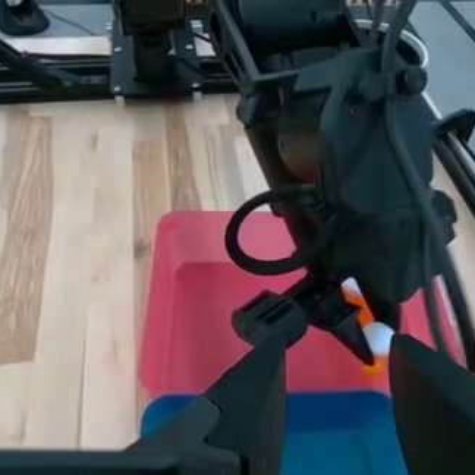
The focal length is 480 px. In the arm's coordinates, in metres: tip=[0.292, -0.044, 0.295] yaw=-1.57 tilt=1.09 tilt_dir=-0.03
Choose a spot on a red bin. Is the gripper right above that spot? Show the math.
Red bin: pixel (194, 293)
Spot straight below the gripper: below the image
Error right in the image ≈ -0.089 m
Error up in the image ≈ 0.256 m
Image right, in the arm's axes = (cos(yaw), sin(yaw)) = (cos(-1.57), sin(-1.57)) = (0.001, -1.000)
Image up, in the arm's axes = (-sin(yaw), cos(yaw)) = (1.000, 0.001)
Move = error right × image right + error up × image up = -0.089 × (0.001, -1.000) + 0.256 × (1.000, 0.001) = (0.256, 0.089) m
Goal = tip + move = (0.292, -0.044) + (0.256, 0.089) = (0.548, 0.045) m
Distance to move = √(0.256² + 0.089²) = 0.271 m
Lined up (within 0.02 m)? 0.271 ≥ 0.02, so no
